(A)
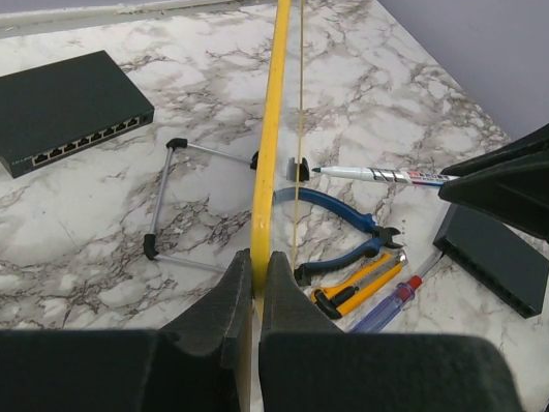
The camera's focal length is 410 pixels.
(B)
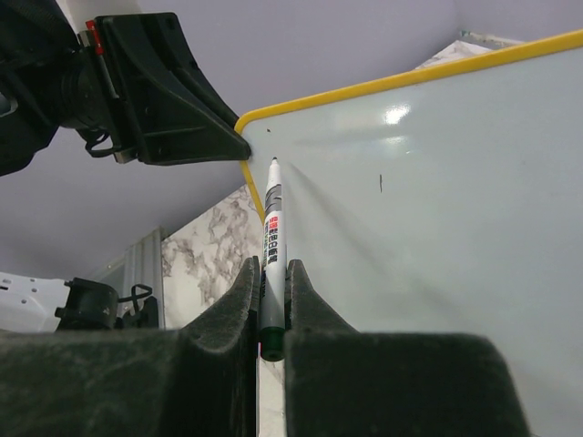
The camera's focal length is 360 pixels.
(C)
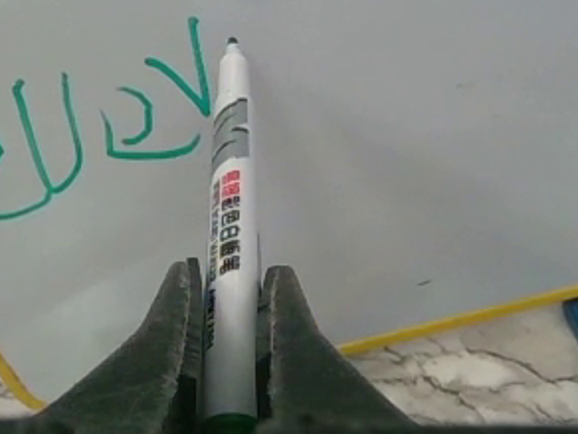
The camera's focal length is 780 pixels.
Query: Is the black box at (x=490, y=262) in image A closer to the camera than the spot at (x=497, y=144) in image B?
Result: no
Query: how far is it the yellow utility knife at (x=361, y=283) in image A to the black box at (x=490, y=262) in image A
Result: approx. 203 millimeters
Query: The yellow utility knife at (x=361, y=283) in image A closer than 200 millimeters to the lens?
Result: no
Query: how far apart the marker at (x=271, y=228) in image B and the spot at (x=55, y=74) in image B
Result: approx. 245 millimeters
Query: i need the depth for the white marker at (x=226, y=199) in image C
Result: approx. 157 millimeters
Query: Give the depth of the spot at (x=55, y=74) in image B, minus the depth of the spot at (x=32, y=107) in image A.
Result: -129 millimeters
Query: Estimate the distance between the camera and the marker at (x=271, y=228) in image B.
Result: approx. 161 millimeters
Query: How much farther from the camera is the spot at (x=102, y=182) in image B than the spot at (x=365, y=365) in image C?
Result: 327 millimeters
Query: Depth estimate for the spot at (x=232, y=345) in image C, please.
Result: approx. 119 millimeters
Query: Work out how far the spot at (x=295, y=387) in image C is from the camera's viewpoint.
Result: approx. 90 millimeters
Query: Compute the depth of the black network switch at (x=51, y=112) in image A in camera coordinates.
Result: approx. 412 millimeters
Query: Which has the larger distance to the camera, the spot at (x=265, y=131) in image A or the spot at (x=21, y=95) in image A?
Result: the spot at (x=21, y=95) in image A
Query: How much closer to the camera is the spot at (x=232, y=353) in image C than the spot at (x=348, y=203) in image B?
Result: 113 millimeters
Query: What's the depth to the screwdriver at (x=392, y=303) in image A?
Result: approx. 445 millimeters
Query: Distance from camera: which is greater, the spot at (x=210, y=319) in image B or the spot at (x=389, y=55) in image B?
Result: the spot at (x=389, y=55) in image B
